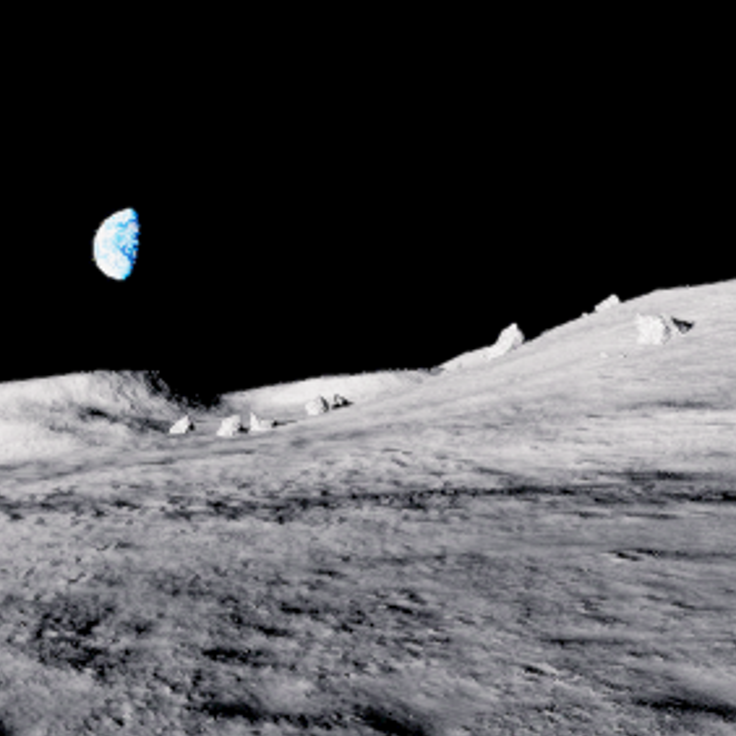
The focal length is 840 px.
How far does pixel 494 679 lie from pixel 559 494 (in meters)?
14.9

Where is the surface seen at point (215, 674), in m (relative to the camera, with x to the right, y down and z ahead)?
(-1.83, 3.65, 9.54)

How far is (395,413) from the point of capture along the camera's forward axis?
69720 millimetres

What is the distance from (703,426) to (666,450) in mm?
4710

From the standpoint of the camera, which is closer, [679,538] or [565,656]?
[565,656]

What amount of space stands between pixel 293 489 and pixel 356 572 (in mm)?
16929

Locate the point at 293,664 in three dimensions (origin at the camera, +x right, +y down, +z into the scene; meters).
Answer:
(-0.94, 3.55, 9.80)

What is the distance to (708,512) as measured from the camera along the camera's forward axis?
18.4m

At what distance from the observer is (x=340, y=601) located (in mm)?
12856

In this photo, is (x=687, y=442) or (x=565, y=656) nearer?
(x=565, y=656)

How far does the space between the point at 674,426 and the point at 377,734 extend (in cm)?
2986

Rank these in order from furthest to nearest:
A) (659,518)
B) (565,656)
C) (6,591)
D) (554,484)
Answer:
(554,484) → (659,518) → (6,591) → (565,656)

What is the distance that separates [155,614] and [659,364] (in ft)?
162

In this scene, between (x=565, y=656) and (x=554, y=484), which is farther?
(x=554, y=484)

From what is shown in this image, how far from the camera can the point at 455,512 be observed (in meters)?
21.6

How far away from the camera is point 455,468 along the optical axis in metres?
32.4

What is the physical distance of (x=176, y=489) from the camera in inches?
1454

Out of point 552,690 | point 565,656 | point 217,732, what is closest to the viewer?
point 217,732

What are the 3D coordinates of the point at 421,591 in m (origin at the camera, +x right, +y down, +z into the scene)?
(0.70, 3.50, 13.20)

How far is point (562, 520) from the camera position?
1899 cm

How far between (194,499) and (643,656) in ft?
79.5

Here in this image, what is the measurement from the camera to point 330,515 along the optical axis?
76.5ft

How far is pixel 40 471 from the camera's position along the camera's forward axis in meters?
70.6
